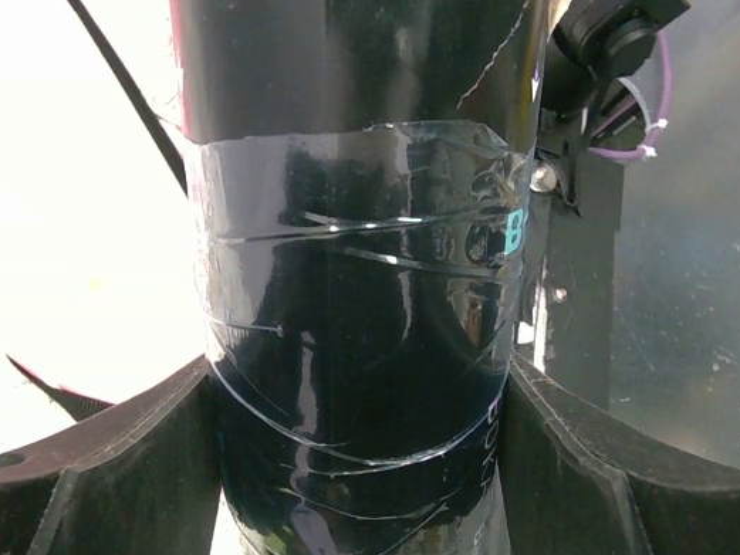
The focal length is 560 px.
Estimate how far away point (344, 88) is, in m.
0.074
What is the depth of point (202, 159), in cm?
8.7
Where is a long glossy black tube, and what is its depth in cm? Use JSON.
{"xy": [361, 91], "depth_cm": 7.4}
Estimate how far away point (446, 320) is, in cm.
9.4
